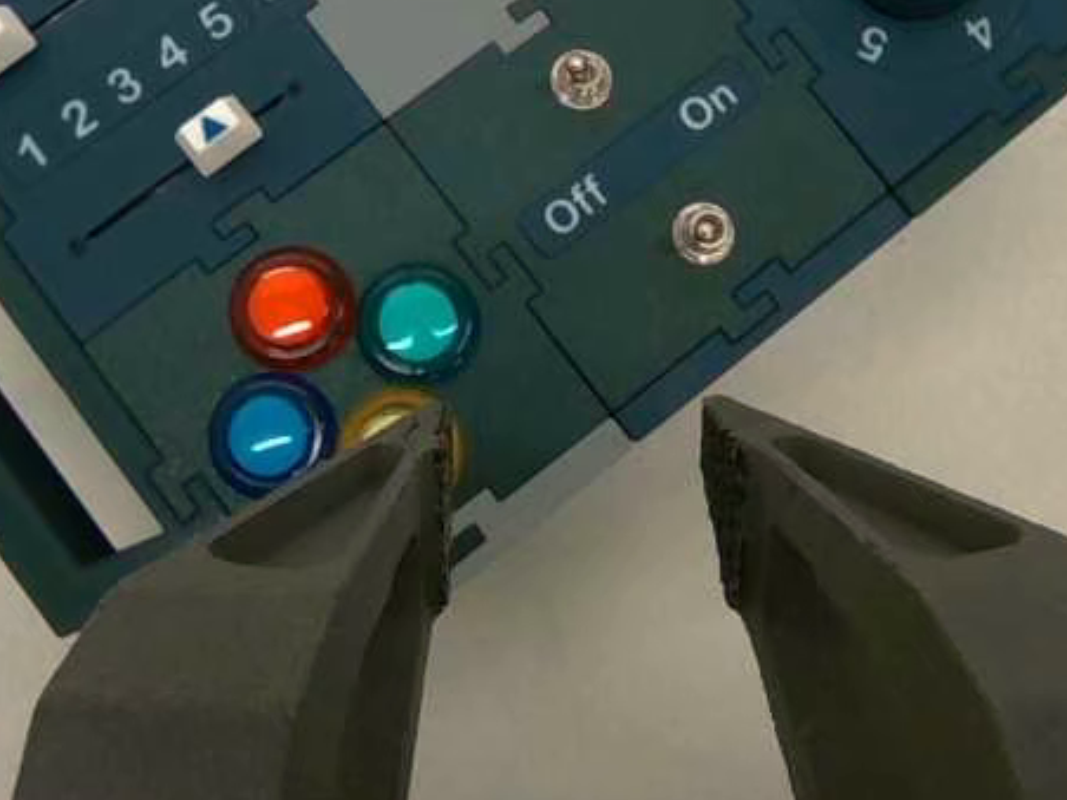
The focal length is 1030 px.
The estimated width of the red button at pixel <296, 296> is 3.1 cm.
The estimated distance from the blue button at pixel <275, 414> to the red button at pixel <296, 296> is 3.1 cm.
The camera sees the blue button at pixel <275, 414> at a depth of 26.1 cm.
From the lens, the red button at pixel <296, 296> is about 26.5 cm away.
